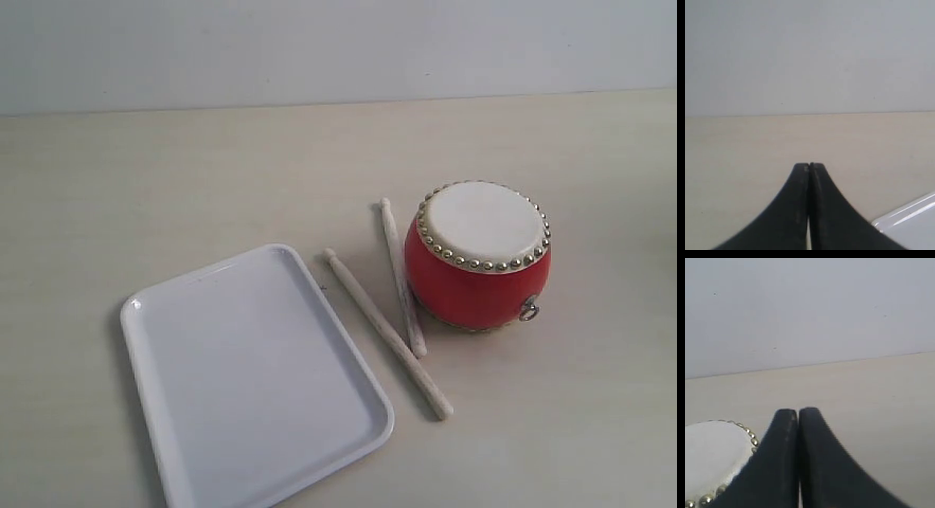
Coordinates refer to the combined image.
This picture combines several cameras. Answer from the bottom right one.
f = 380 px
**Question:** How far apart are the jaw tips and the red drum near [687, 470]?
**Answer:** 0.218 meters

